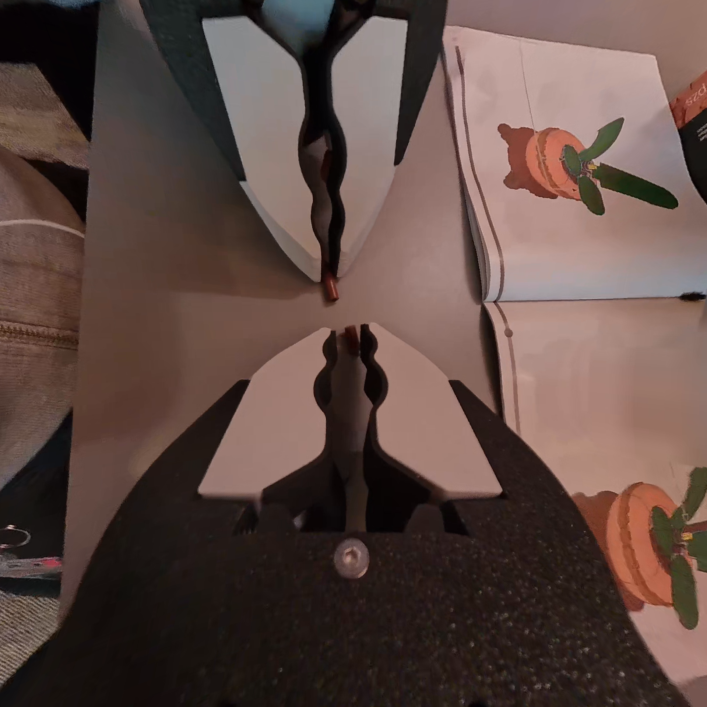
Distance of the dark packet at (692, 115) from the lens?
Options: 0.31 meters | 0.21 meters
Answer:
0.21 meters
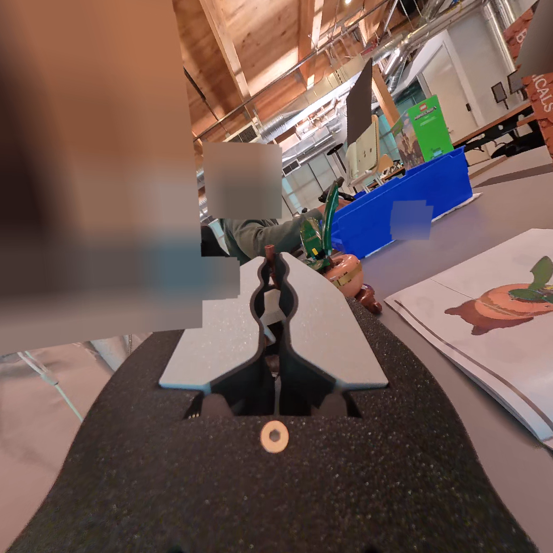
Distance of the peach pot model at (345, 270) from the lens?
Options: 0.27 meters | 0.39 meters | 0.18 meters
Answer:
0.27 meters
